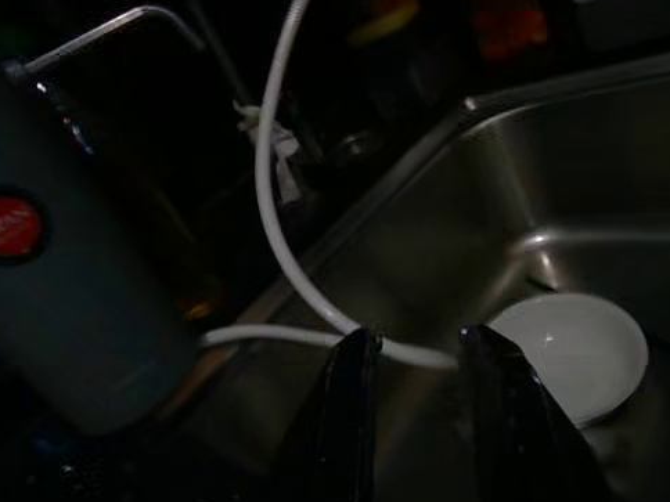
[request] Is the separation between point [238, 85] and the camera under 11 in? Answer yes or no.
[reply] no
[request] Find the distance between point [571, 91] and the camera.
[reply] Approximately 22.7 in.
[request] Depth of point [442, 87] from the viewer?
[reply] About 26.3 in.
[request] Distance, point [571, 91] to point [640, 469]?
[reply] It's about 14.6 in.
[request] Identify the one closer to the camera: point [640, 469] or point [421, 259].
[reply] The closer one is point [640, 469].
